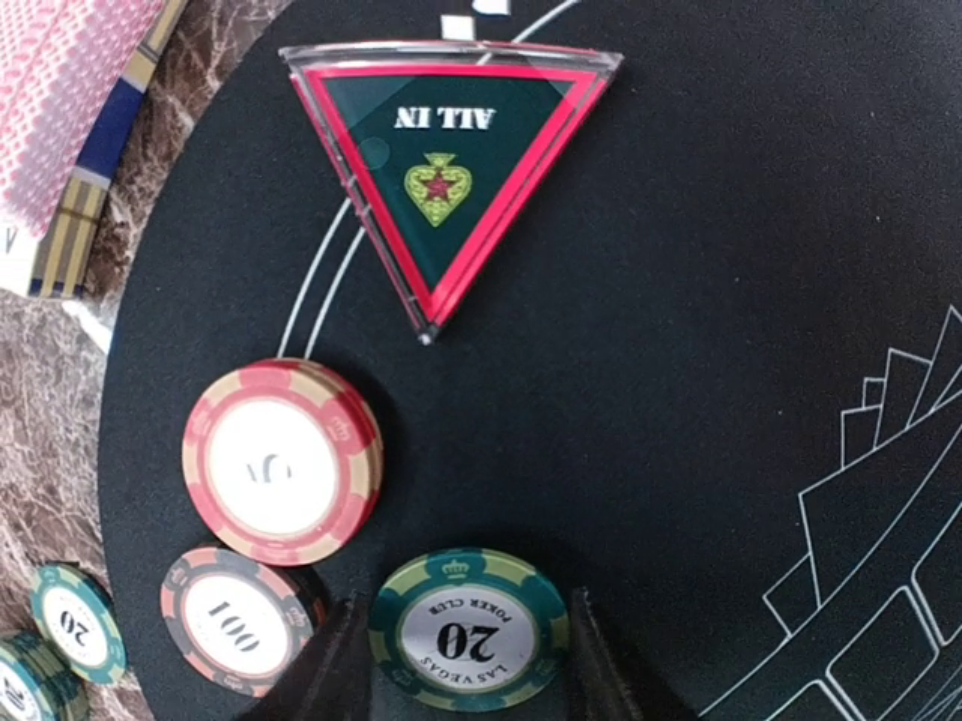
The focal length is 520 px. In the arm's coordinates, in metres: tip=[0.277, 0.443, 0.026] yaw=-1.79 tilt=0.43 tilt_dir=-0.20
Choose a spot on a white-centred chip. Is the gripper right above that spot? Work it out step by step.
White-centred chip: at (469, 639)
Going straight down, the gripper lands at: (469, 622)
Gap right in the picture ≈ 0.000 m
Gap up in the picture ≈ -0.001 m
Picture right, in the arm's axes = (cos(yaw), sin(yaw)) = (cos(-1.79), sin(-1.79)) = (-0.217, -0.976)
Picture up, in the arm's axes = (-sin(yaw), cos(yaw)) = (0.976, -0.217)
Move = gap right × picture right + gap up × picture up = 0.000 × (-0.217, -0.976) + (-0.001) × (0.976, -0.217) = (-0.001, 0.000) m
Target = tip + move = (0.277, 0.443) + (-0.001, 0.000) = (0.276, 0.443) m
Length of the move = √((-0.001)² + 0.000²) = 0.001 m
Lined up (within 0.02 m)? 0.001 < 0.02, so yes
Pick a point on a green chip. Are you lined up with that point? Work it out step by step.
Green chip: at (71, 604)
Going straight down, the gripper lands at: (469, 622)
Gap right in the picture ≈ -0.114 m
Gap up in the picture ≈ -0.016 m, ignoring height (the point only appears above the landing spot because of the viewpoint)
Picture right, in the arm's axes = (cos(yaw), sin(yaw)) = (cos(-1.79), sin(-1.79)) = (-0.217, -0.976)
Picture up, in the arm's axes = (-sin(yaw), cos(yaw)) = (0.976, -0.217)
Move = gap right × picture right + gap up × picture up = -0.114 × (-0.217, -0.976) + (-0.016) × (0.976, -0.217) = (0.009, 0.115) m
Target = tip + move = (0.277, 0.443) + (0.009, 0.115) = (0.286, 0.558) m
Length of the move = √(0.009² + 0.115²) = 0.115 m
Lined up (within 0.02 m)? 0.115 ≥ 0.02, so no
